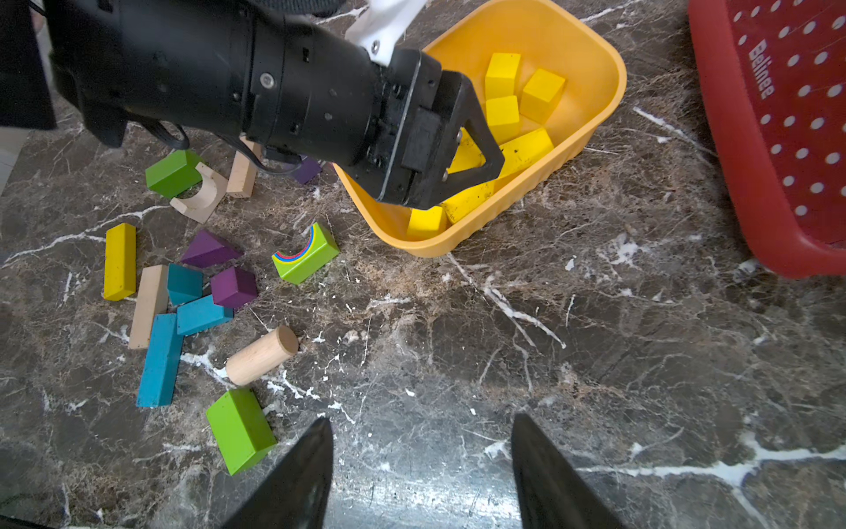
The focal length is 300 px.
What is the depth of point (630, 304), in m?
0.25
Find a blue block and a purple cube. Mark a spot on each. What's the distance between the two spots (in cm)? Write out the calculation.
Blue block: at (165, 342), depth: about 32.1 cm
Purple cube: at (233, 283), depth: about 30.6 cm
Gap in the image plane: about 10.4 cm
Depth gap = 32.1 - 30.6 = 1.5 cm
Distance = sqrt(gap in the image plane^2 + depth gap^2) = sqrt(10.4^2 + 1.5^2) = 10.5 cm
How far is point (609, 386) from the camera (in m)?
0.24
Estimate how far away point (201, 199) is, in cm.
37.0
